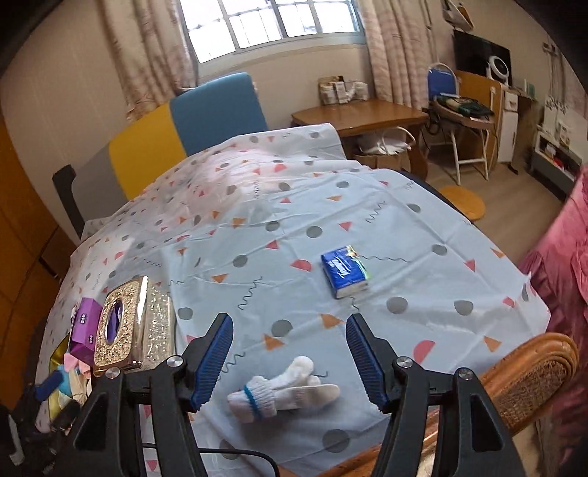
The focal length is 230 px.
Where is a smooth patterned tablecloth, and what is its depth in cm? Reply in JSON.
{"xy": [423, 235], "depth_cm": 35.1}
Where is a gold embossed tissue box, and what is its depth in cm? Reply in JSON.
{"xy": [134, 330], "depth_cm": 24.5}
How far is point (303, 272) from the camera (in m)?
0.373
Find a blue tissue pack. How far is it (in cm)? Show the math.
Position in the image: (344, 272)
Edges: (326, 278), (362, 265)
Apparent size = sqrt((362 - 326)^2 + (278 - 265)^2) = 38 px
True size: about 5.7 cm
Distance = focal length * true size / apparent size = 230 * 5.7 / 38 = 34.5 cm
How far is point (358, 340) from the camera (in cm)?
9.3
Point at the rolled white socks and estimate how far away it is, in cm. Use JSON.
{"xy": [283, 391], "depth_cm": 22.2}
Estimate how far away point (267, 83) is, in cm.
96.7
